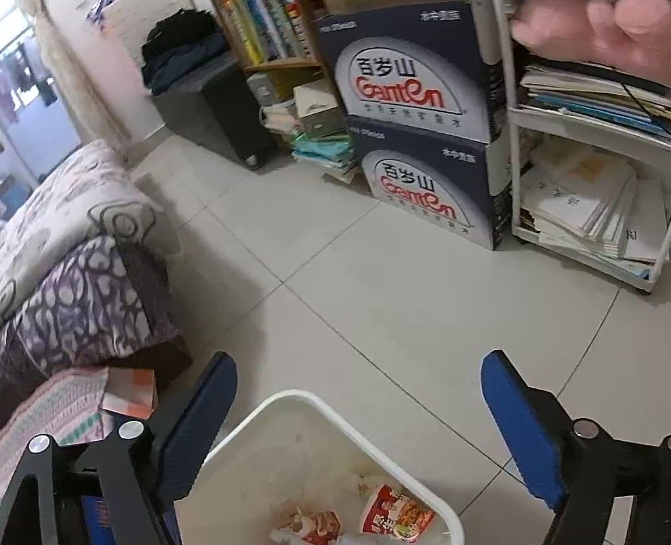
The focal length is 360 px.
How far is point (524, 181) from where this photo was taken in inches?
23.87

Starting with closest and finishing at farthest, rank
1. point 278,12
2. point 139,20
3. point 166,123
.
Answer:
point 278,12
point 139,20
point 166,123

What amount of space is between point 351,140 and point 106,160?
82.7 centimetres

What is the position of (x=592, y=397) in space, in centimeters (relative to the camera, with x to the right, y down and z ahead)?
(39.3, 19.9, 42.6)

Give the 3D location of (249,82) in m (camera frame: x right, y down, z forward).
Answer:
(-0.289, -0.611, 1.030)

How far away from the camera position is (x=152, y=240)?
0.665 metres

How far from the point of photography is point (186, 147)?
6.208 ft

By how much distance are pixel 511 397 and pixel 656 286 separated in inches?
26.57

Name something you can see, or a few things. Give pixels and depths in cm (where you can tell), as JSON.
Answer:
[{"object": "white bin", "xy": [303, 399], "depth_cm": 31.8}, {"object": "red cup", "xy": [396, 515], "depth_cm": 37.6}, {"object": "quilt", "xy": [41, 256]}]

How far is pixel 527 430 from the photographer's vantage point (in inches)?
2.98

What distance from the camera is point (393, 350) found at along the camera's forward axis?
0.624m

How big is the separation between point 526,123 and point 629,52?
0.674ft

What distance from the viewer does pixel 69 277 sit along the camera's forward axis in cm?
52.1

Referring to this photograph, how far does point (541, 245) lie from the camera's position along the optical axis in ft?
1.952

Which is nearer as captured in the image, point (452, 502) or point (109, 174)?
point (452, 502)

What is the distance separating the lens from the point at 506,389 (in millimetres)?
91

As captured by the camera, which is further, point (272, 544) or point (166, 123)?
point (166, 123)

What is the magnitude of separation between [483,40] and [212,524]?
0.703 meters
